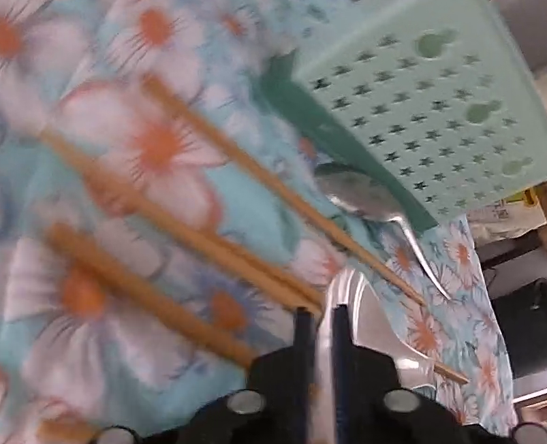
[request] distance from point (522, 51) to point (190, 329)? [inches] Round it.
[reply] Estimated: 95 in.
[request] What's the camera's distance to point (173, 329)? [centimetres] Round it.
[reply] About 13 cm.
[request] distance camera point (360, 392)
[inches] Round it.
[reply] It's 3 in away.
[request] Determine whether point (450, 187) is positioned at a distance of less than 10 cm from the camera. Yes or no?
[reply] No.
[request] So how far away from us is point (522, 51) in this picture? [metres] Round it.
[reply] It's roughly 1.85 m from the lens.
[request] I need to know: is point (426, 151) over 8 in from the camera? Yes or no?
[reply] Yes.
